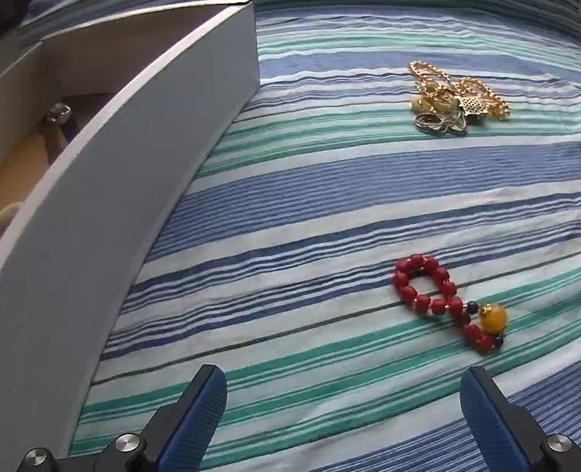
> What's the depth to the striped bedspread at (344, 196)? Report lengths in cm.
25.4
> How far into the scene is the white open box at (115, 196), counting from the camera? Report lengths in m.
0.189
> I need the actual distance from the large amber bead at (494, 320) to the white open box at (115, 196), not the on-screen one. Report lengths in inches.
9.2
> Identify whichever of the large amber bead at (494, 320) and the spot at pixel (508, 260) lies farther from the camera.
spot at pixel (508, 260)
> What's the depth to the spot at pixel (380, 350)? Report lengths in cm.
18.4
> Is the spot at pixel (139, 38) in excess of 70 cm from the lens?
no
